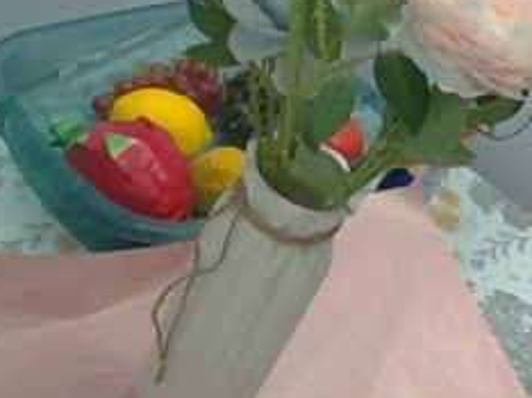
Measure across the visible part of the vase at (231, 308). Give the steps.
True size ≈ 8.1 cm
Edges: (182, 278), (289, 343)
Apparent size = sqrt((289 - 182)^2 + (343 - 278)^2) = 125 px
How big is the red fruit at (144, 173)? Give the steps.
True size ≈ 10.0 cm
Edges: (96, 126), (188, 217)
Apparent size = sqrt((188 - 96)^2 + (217 - 126)^2) = 129 px
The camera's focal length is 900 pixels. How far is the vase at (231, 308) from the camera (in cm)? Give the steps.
Depth = focal length * true size / apparent size = 900 * 8.1 / 125 = 58.3 cm
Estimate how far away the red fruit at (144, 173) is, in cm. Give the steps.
Depth = focal length * true size / apparent size = 900 * 10.0 / 129 = 69.8 cm
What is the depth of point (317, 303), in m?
0.785
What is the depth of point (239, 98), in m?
0.881
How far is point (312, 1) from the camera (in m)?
0.396
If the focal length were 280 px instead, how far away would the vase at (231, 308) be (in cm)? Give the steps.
Depth = focal length * true size / apparent size = 280 * 8.1 / 125 = 18.1 cm
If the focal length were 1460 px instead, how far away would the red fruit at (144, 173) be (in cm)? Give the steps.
Depth = focal length * true size / apparent size = 1460 * 10.0 / 129 = 113.2 cm
